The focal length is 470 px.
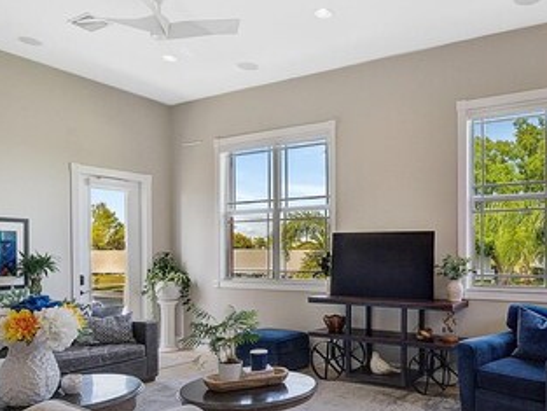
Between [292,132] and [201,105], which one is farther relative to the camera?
[201,105]

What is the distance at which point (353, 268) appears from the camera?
4797 mm

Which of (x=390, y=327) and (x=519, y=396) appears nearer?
(x=519, y=396)

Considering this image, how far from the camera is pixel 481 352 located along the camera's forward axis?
321cm

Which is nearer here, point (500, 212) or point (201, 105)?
point (500, 212)

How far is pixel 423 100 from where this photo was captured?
4.68m

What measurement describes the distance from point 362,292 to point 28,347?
2991 mm

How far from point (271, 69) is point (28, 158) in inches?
106

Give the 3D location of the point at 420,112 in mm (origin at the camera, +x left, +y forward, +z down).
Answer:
(-1498, 4689, -936)

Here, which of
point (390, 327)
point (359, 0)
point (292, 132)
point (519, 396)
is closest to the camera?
point (519, 396)

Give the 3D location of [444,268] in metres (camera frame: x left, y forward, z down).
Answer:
(-1.61, 4.18, 0.58)

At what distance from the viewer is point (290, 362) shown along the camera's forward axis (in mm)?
4926

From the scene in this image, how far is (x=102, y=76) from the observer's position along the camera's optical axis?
617 cm

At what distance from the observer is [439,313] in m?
4.35

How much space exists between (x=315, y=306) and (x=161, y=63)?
10.2 feet

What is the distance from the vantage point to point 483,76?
429cm

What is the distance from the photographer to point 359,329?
4812mm

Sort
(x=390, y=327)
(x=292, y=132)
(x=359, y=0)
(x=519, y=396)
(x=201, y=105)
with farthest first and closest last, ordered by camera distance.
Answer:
(x=201, y=105) → (x=292, y=132) → (x=390, y=327) → (x=359, y=0) → (x=519, y=396)

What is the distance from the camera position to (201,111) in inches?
269

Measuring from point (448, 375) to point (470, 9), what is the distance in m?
3.26

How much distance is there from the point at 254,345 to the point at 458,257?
7.48 ft

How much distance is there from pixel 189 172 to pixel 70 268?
6.19ft

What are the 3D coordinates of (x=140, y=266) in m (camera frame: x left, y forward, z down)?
(1.64, 6.69, 0.83)
